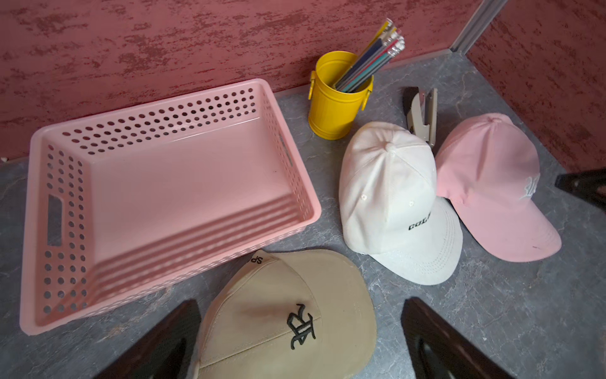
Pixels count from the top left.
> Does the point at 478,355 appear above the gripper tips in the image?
No.
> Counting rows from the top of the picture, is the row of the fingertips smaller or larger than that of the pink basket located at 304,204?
The row number is larger for the fingertips.
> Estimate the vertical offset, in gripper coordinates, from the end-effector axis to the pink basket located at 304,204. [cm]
Move 8.2 cm down.
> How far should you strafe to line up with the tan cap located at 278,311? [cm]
Just about 2.6 cm left.
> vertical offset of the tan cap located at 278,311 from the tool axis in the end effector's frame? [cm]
Shift 14.8 cm down.
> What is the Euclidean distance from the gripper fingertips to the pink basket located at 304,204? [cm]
I estimate 23.6 cm.
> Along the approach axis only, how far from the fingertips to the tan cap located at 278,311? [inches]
4.0 in from the fingertips.
